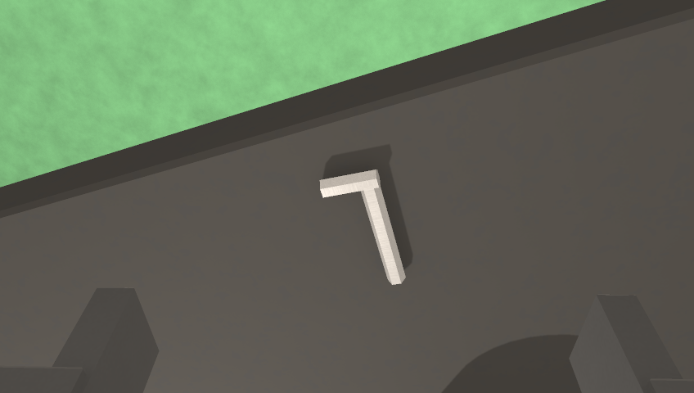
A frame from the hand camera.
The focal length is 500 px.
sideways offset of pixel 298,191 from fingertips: left: 2 centimeters
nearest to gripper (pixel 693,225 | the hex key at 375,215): the hex key at 375,215
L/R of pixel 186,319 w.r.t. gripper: left
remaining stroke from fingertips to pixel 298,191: 6 centimeters
